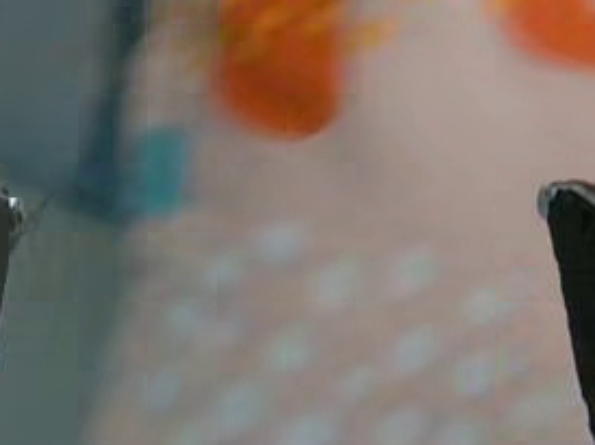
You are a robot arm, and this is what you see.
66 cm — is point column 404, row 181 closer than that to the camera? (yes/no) Yes.
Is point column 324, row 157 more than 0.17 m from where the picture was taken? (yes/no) Yes.
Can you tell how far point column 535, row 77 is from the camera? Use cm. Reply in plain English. The estimated depth of point column 535, row 77 from the camera is 28.8 cm.
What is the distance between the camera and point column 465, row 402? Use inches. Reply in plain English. From the viewpoint of this photo, point column 465, row 402 is 11.0 in away.
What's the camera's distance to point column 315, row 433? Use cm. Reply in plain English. The range from the camera to point column 315, row 433 is 30.0 cm.
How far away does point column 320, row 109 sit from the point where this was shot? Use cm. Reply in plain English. The distance from the camera to point column 320, row 109 is 30.3 cm.
